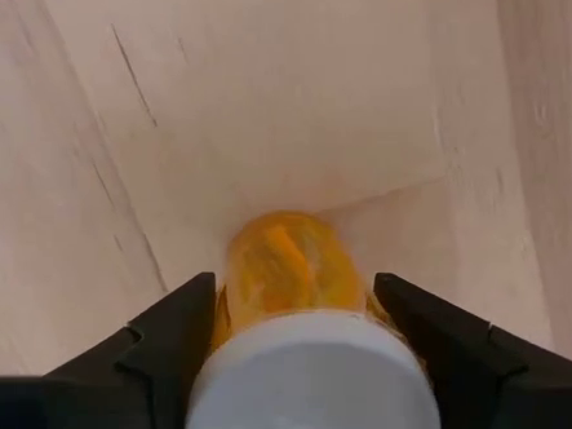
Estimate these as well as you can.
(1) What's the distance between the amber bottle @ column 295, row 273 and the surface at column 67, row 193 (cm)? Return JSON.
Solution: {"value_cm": 7.5}
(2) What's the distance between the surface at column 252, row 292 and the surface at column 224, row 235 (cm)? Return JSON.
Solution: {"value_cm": 4.5}
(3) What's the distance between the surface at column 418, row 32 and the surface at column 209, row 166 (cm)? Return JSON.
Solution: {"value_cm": 6.8}
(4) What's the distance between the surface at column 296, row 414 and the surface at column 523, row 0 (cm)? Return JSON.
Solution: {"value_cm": 11.7}
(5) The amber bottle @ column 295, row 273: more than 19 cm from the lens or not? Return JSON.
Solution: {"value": false}
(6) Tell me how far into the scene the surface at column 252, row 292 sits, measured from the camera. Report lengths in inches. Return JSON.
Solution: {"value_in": 3.4}
